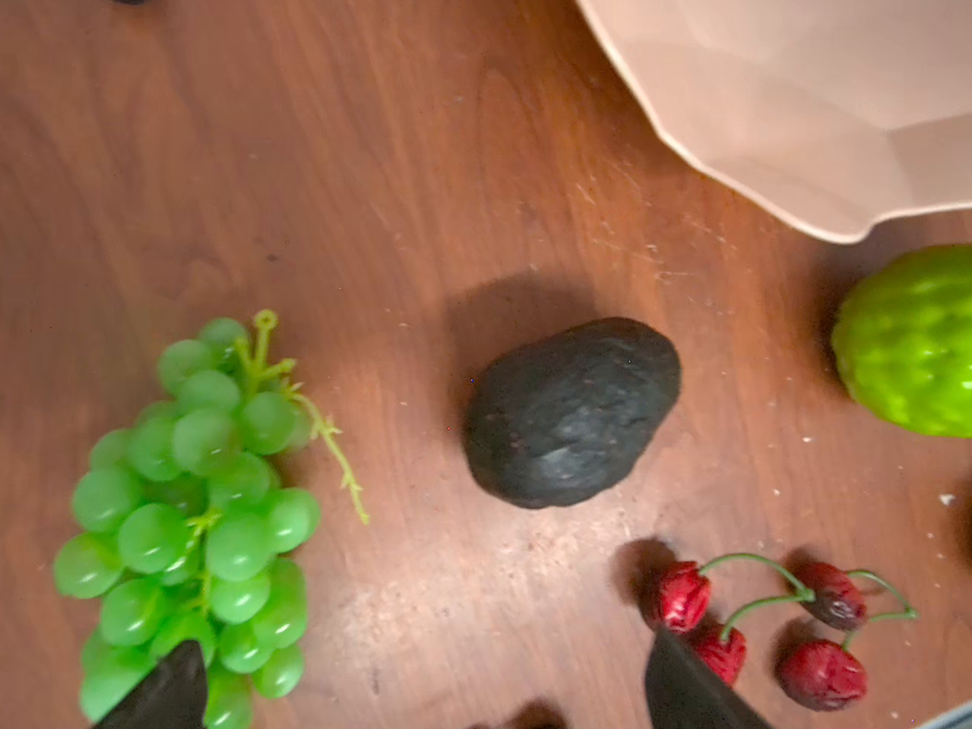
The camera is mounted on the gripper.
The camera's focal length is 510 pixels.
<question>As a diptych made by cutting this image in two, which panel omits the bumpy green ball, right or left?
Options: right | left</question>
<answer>left</answer>
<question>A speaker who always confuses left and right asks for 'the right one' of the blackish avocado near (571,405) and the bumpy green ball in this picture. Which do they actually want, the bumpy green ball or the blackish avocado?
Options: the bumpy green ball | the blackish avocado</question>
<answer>the blackish avocado</answer>
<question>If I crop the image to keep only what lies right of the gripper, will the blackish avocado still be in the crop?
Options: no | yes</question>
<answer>yes</answer>
